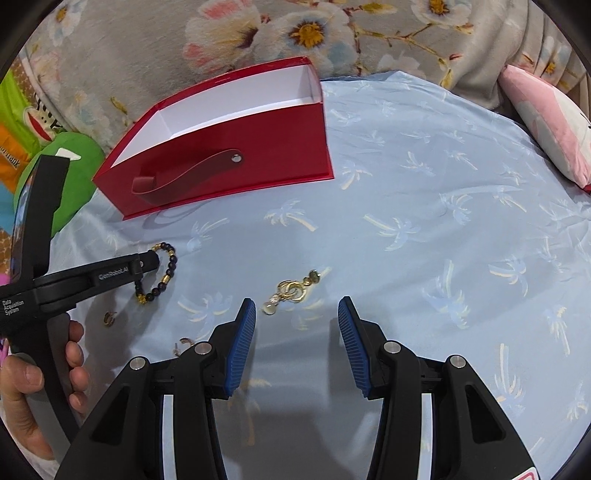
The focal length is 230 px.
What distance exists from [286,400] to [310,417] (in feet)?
0.059

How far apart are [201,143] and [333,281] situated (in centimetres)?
18.5

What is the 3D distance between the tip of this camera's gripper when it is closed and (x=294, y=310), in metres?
0.027

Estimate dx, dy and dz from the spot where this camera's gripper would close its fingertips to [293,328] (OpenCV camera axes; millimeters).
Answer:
(-4, 17, 18)

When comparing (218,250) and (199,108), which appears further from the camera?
(199,108)

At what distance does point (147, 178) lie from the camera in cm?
22.3

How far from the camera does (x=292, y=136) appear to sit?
205 millimetres

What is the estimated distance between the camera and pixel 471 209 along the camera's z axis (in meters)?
0.186

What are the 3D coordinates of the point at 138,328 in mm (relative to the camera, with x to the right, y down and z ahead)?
(-143, 73, 161)

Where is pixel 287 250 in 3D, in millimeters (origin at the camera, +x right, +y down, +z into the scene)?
(-8, 2, 192)

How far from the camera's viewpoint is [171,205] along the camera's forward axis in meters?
0.274

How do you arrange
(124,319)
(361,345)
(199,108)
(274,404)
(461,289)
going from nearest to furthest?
(361,345)
(274,404)
(461,289)
(124,319)
(199,108)

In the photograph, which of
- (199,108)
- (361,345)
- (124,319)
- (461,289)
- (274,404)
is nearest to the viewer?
(361,345)

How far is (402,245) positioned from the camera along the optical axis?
6.87 inches

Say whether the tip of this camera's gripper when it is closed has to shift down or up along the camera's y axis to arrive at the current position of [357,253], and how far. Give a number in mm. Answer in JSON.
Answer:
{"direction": "up", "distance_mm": 32}

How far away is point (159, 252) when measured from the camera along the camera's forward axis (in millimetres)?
220

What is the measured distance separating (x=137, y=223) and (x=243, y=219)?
179 millimetres

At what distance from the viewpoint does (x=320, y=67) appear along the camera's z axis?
382 mm

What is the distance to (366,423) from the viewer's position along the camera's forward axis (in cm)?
9.9

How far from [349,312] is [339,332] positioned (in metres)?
0.042

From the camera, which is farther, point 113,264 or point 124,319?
point 124,319

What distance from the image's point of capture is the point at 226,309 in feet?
0.537

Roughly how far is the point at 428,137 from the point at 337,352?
1.121ft

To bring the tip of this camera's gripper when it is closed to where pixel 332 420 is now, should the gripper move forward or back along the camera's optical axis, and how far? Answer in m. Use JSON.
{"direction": "back", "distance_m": 0.026}

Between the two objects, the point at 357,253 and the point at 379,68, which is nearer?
the point at 357,253

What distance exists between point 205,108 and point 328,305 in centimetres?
44.2

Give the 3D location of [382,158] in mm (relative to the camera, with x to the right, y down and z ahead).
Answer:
(108, -113, 262)
